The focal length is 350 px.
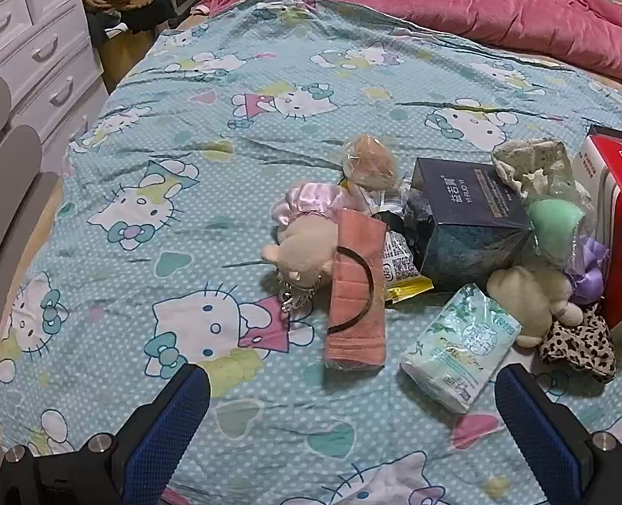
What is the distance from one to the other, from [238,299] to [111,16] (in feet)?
4.852

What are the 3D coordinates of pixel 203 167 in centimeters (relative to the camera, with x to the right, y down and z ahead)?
(-10.7, -8.3, 32.8)

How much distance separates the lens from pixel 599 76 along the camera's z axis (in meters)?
0.474

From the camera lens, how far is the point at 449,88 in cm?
40.4

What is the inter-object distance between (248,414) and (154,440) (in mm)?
142

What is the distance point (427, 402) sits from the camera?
0.673 ft

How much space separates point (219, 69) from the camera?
440 mm

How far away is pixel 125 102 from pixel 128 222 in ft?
0.783

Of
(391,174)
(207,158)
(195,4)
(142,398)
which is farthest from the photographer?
(195,4)

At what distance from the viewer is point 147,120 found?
0.378 meters

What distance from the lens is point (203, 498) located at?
0.186 metres

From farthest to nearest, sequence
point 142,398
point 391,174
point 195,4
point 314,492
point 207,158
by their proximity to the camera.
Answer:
point 195,4 → point 207,158 → point 391,174 → point 142,398 → point 314,492

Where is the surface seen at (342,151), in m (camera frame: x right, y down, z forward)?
(0.029, -0.098, 0.330)

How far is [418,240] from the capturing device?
0.778ft

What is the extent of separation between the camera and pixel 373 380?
0.700 ft

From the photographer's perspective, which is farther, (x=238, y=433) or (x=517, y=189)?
(x=517, y=189)

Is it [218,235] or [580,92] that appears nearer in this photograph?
[218,235]

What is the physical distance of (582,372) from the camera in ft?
0.646

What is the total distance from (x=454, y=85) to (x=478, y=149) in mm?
140

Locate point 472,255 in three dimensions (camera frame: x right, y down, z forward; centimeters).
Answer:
(10.9, 0.2, 22.0)

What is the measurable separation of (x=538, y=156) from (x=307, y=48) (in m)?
0.381

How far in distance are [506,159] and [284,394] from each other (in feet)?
0.749

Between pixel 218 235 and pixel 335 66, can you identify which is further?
pixel 335 66
